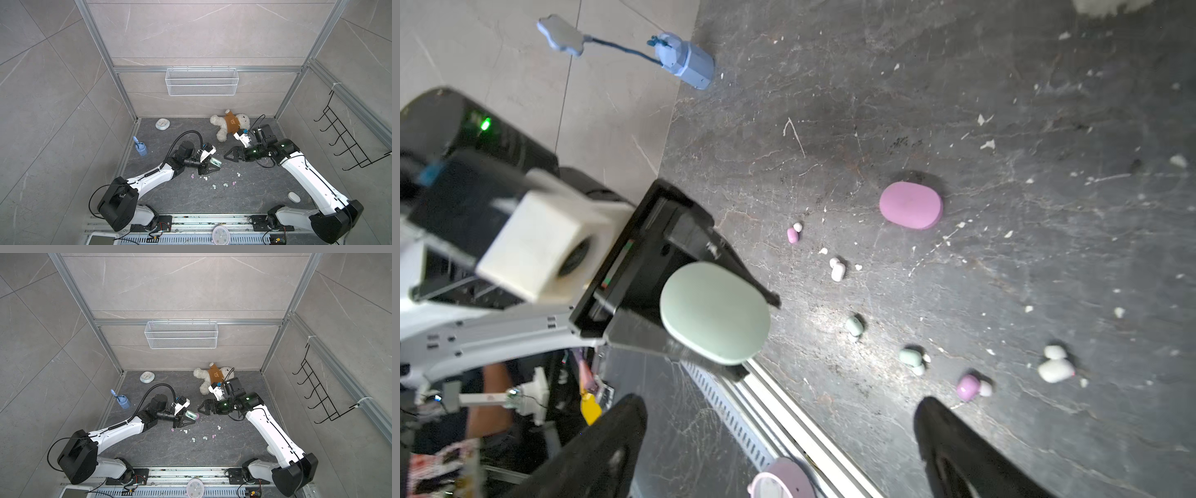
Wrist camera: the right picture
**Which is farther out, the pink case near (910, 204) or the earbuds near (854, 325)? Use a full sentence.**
For the pink case near (910, 204) versus the earbuds near (854, 325), the deeper object is the earbuds.

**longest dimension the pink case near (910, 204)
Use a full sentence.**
A ruler laid along the pink case near (910, 204) would read about 6.0 centimeters.

